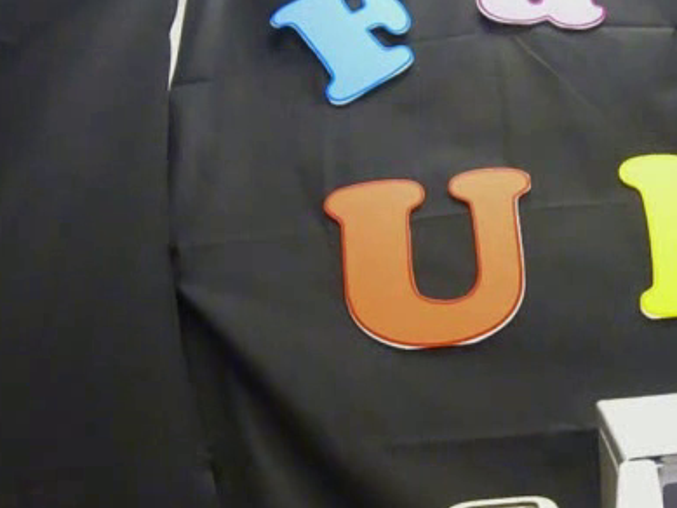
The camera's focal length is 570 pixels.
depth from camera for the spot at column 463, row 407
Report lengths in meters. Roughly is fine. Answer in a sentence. The distance between the lens and the spot at column 463, row 407 is 0.72 m.
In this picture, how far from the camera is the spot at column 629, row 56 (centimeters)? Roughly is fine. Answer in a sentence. The camera is separated from the spot at column 629, row 56 by 76 cm.
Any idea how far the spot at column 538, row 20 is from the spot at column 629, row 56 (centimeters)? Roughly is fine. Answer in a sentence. The distance of the spot at column 538, row 20 from the spot at column 629, row 56 is about 16 cm.
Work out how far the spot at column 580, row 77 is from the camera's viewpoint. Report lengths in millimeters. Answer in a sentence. The spot at column 580, row 77 is at a depth of 780 mm.
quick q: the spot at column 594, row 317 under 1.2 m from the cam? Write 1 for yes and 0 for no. 1
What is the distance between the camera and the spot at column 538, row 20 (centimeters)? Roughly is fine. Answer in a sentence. From the lens, the spot at column 538, row 20 is about 82 cm away.
